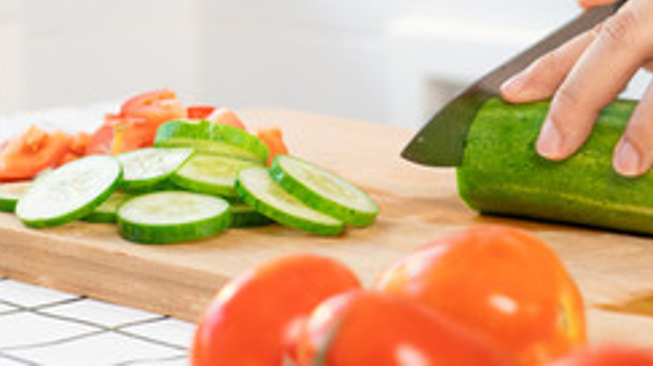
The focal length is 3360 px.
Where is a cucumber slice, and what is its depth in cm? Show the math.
Location: (173, 216)
Edge pixels: (116, 222), (227, 213)
Apparent span = √((227 - 116)² + (222 - 213)²) = 111 px
Actual span ≈ 4.0 cm
Depth = focal length × actual span / apparent span = 3360 × 4.0 / 111 = 121.1 cm
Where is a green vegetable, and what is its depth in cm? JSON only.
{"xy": [614, 195], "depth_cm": 125.1}
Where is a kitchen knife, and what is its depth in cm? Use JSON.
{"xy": [487, 87], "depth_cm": 132.1}
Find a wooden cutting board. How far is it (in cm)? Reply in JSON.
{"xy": [415, 216], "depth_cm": 129.5}
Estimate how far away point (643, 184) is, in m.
1.244
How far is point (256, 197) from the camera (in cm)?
123.5
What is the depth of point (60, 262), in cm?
122.4
